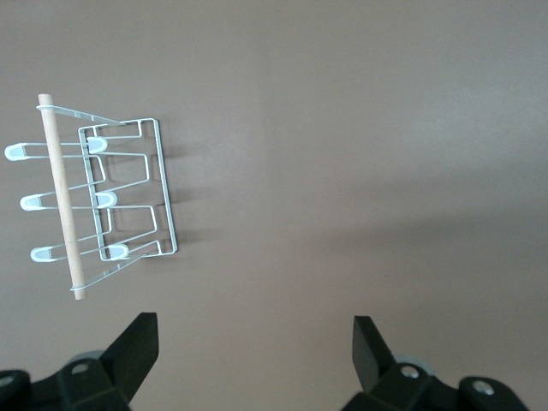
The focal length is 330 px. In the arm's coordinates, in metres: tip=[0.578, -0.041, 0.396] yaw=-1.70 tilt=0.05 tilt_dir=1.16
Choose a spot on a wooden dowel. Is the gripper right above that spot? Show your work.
Wooden dowel: pixel (48, 115)
Going straight down, the gripper lands at: (282, 229)
Error right in the picture ~ -0.265 m
Error up in the picture ~ 0.159 m
Picture right, in the arm's axes = (cos(yaw), sin(yaw)) = (cos(-1.70), sin(-1.70)) = (-0.129, -0.992)
Picture up, in the arm's axes = (-sin(yaw), cos(yaw)) = (0.992, -0.129)
Move = error right * picture right + error up * picture up = -0.265 * (-0.129, -0.992) + 0.159 * (0.992, -0.129) = (0.192, 0.242) m
New position = tip + move = (0.578, -0.041) + (0.192, 0.242) = (0.770, 0.201) m
Length of the move = sqrt(0.192**2 + 0.242**2) = 0.309 m
Lined up (within 0.02 m)? 0.309 >= 0.02, so no
